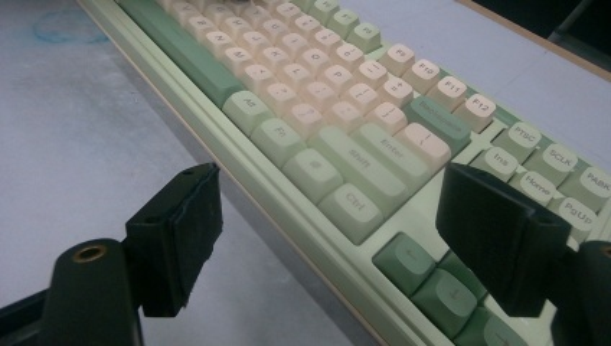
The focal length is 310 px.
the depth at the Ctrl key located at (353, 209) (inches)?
5 inches
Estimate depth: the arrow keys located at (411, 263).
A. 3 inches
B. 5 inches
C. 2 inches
B.
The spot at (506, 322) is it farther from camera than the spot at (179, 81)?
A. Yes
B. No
B.
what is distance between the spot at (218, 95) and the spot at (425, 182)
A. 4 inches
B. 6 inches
A.
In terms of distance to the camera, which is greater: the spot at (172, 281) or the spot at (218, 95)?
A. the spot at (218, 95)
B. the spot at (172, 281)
A.
